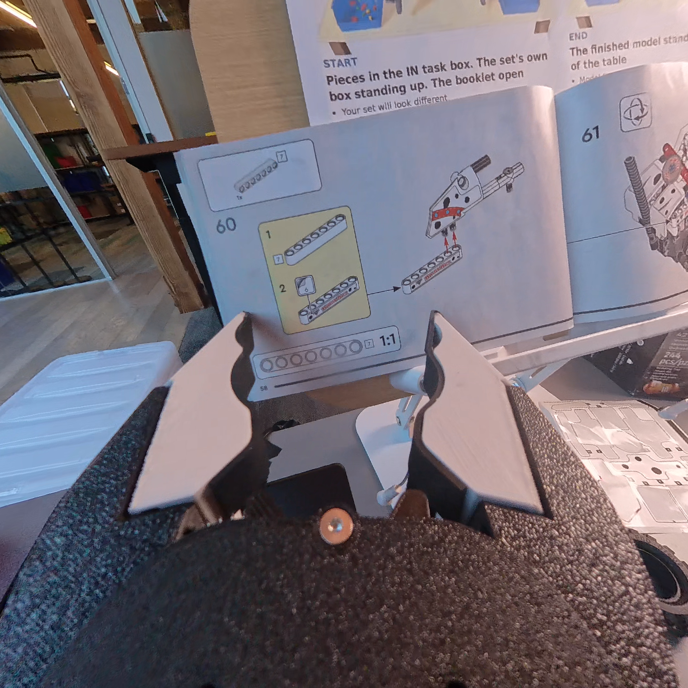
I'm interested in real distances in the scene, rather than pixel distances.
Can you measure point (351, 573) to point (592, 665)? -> 33mm
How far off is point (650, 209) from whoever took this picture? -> 149mm
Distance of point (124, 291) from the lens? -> 2822mm
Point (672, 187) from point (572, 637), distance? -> 215mm
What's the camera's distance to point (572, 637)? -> 40mm
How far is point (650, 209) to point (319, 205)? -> 171mm
